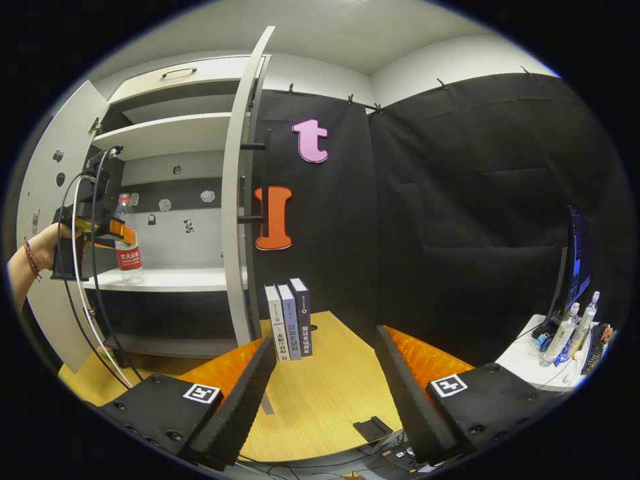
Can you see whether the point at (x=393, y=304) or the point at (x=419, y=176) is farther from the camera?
point at (x=393, y=304)
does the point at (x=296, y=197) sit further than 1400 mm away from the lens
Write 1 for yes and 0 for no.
0
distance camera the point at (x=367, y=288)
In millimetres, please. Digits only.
1111
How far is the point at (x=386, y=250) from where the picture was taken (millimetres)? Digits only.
1082
